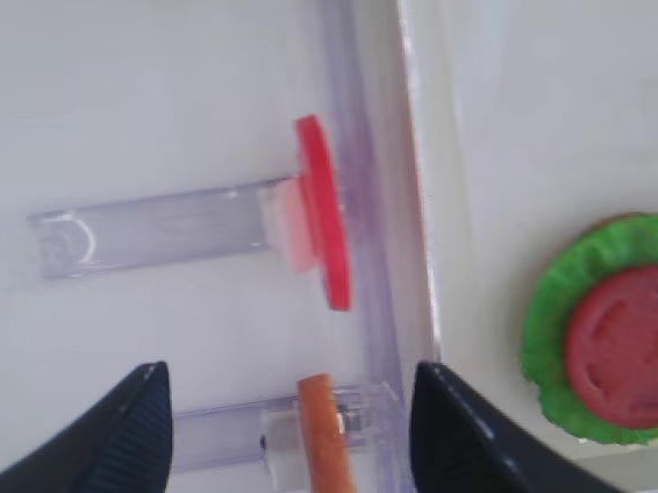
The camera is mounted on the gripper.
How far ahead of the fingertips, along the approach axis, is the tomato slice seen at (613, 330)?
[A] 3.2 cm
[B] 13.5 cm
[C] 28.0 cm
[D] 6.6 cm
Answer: B
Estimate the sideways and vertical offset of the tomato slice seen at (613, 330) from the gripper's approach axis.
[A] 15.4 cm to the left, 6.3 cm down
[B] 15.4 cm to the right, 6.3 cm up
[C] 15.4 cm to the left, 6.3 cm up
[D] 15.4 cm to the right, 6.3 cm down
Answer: D
